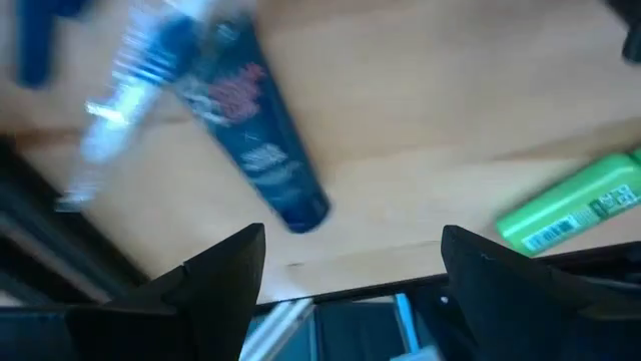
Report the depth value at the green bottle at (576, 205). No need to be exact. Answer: 19 cm
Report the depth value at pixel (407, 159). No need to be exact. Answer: 19 cm
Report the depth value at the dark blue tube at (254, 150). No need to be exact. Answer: 16 cm
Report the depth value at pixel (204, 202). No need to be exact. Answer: 20 cm
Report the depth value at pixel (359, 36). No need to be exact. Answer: 14 cm
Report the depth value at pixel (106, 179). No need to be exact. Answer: 18 cm
